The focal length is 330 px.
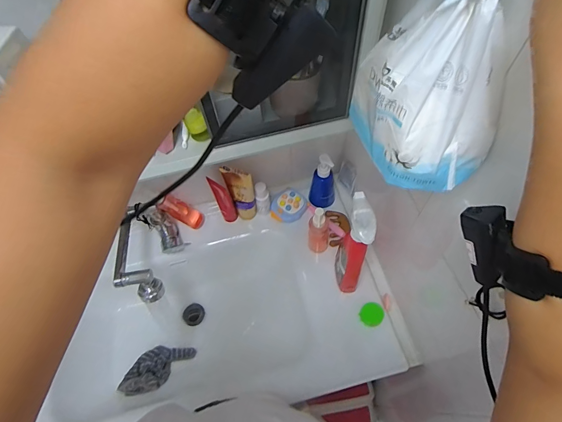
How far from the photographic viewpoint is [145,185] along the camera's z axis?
2.551 feet

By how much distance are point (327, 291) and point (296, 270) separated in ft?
0.305

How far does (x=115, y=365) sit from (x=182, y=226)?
0.356 metres

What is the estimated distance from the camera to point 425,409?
112.5 cm

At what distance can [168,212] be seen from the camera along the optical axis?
798mm

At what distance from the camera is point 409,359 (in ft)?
2.226

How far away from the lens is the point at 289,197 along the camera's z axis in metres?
0.853

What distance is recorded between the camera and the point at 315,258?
815mm

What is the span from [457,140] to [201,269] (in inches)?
27.31

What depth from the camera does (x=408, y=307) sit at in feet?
2.466

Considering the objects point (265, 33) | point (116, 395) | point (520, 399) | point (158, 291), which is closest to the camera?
point (265, 33)

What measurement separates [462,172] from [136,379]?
30.74 inches

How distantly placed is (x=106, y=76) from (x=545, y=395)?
34.3cm

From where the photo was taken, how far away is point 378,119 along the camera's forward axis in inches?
13.75

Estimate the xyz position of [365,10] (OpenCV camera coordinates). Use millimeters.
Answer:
(106, -252, 420)

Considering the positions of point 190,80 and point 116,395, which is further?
point 116,395

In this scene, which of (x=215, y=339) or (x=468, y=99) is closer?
(x=468, y=99)

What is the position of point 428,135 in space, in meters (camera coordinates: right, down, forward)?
(0.145, -0.074, 0.326)

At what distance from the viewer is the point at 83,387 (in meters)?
0.732

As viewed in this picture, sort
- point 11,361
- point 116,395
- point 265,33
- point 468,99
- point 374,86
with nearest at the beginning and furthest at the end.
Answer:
point 11,361 → point 265,33 → point 468,99 → point 374,86 → point 116,395

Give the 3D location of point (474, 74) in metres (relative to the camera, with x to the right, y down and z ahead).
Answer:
(0.169, -0.120, 0.291)

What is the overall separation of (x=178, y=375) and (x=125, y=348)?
14.4 cm

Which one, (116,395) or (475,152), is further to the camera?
(116,395)
